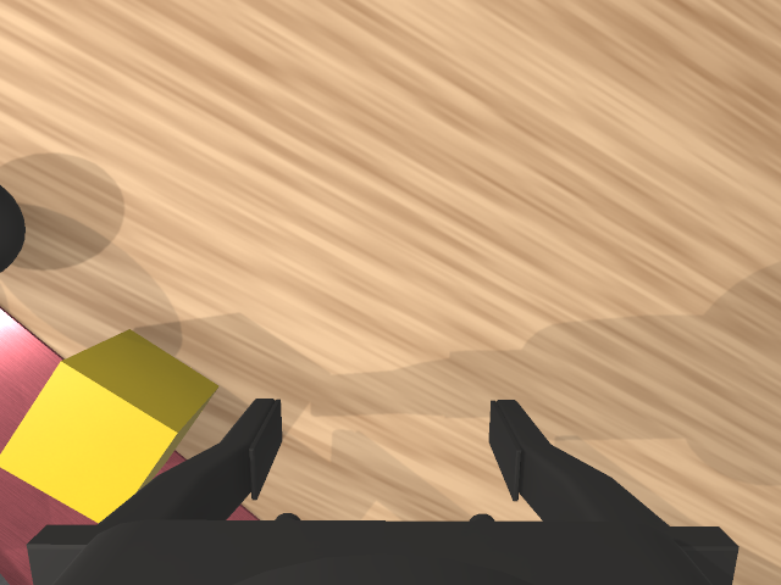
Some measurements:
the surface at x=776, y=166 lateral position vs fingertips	Right by 0.134 meters.
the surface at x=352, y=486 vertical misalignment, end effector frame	Down by 0.034 meters.
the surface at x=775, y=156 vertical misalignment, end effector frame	Up by 0.084 meters.
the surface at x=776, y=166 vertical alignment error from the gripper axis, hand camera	Up by 0.081 meters.
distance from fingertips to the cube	0.079 meters.
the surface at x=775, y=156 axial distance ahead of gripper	0.025 meters.
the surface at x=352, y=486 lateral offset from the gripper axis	Left by 0.013 meters.
